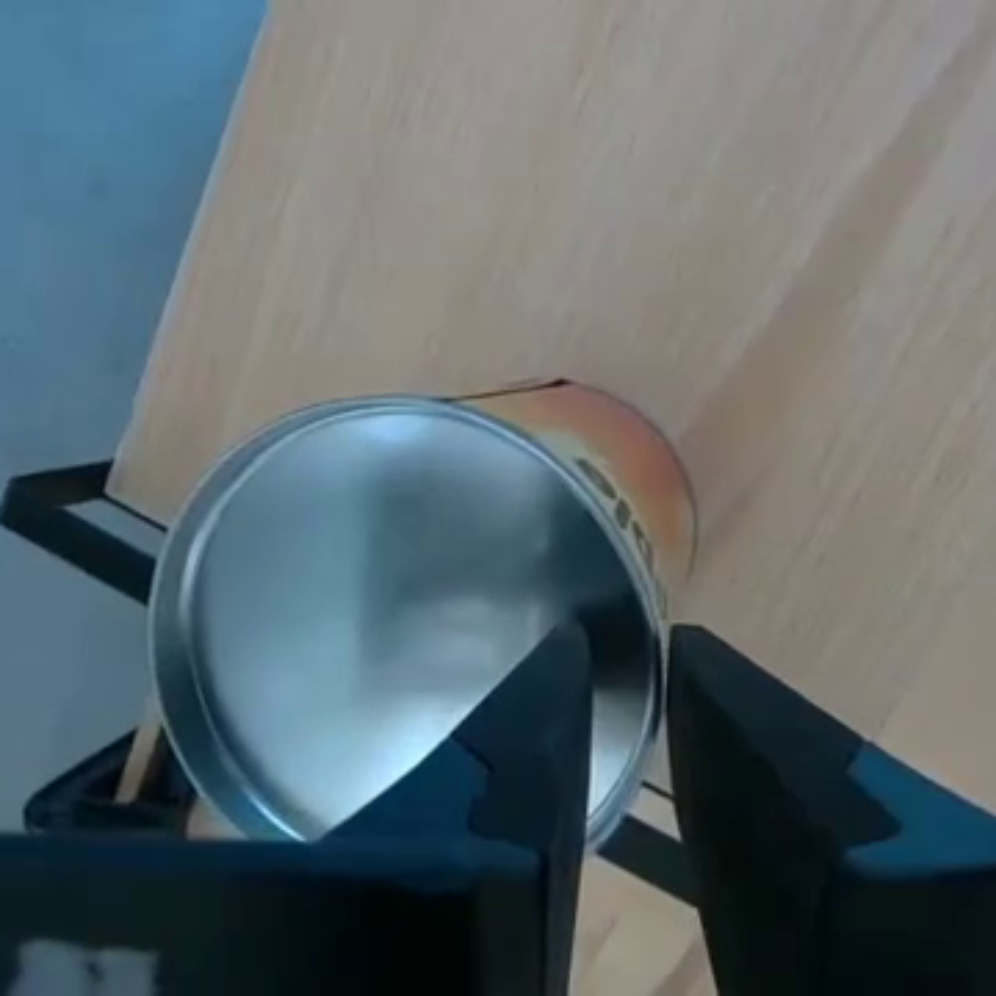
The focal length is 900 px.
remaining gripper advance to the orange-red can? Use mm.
About 13 mm.
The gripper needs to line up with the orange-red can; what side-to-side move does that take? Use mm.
Left: 31 mm.
